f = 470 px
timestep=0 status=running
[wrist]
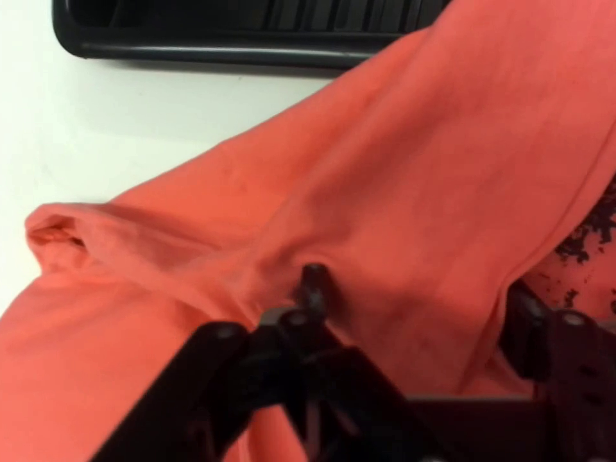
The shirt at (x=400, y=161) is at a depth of 161 millimetres.
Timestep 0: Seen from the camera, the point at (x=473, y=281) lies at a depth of 152 millimetres.
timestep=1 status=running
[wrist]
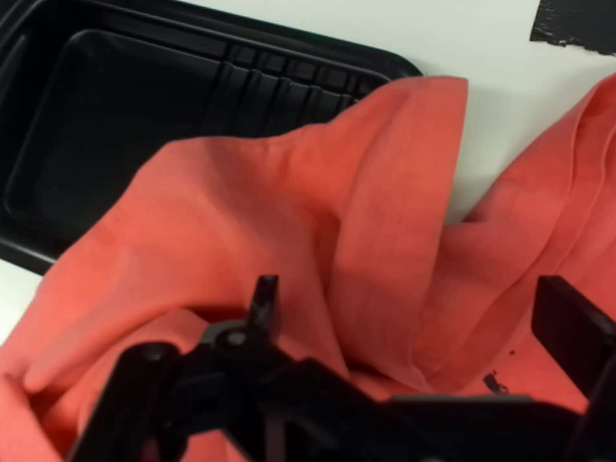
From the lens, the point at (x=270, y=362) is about 103 millimetres away.
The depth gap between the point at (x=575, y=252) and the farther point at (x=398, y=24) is 36 millimetres.
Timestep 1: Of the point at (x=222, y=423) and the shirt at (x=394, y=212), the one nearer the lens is the point at (x=222, y=423).
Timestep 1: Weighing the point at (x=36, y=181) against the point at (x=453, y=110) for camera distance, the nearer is the point at (x=453, y=110).
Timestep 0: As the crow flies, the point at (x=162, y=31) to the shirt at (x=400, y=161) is 143 millimetres.
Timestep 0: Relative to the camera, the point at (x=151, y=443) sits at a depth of 83 millimetres.
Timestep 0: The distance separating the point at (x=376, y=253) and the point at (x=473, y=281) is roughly 32 millimetres.
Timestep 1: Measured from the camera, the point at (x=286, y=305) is 170 millimetres away.
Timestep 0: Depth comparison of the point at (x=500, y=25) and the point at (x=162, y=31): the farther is the point at (x=162, y=31).
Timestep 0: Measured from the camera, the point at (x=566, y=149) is 156 millimetres away.
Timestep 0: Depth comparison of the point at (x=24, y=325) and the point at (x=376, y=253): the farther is the point at (x=24, y=325).
